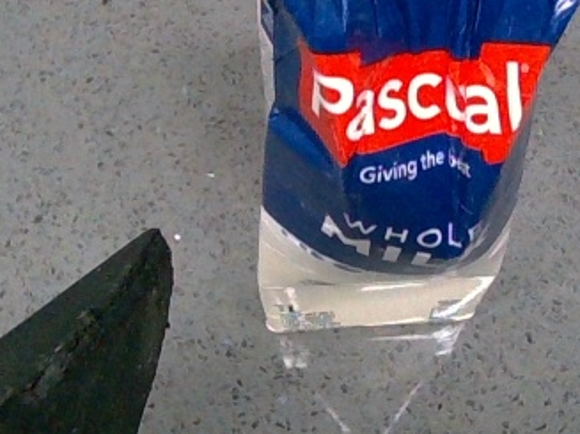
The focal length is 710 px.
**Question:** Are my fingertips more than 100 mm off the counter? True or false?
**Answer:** true

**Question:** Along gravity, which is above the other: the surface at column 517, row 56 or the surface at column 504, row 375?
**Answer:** the surface at column 517, row 56

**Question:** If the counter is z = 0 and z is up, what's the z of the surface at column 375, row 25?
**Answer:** 170 mm

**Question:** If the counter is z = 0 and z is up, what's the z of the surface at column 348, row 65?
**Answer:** 169 mm

